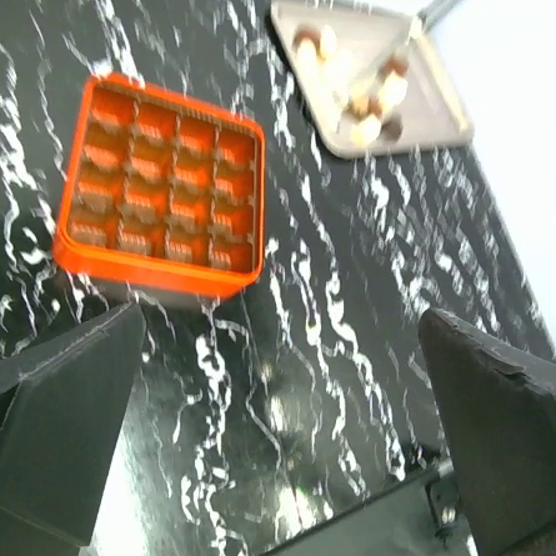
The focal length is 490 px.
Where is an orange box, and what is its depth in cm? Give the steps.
Pixel: (163, 211)
Endpoints: (69, 168), (264, 207)
Span in the image = sqrt((264 - 69)^2 + (207 - 168)^2) = 199 px
Physical span: about 18.5 cm
Depth = focal length * physical span / span in the image = 490 * 18.5 / 199 = 45.6 cm
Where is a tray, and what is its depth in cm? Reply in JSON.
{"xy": [431, 115], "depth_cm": 81.3}
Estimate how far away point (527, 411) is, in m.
0.09
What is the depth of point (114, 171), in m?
0.45
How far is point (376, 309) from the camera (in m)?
0.61
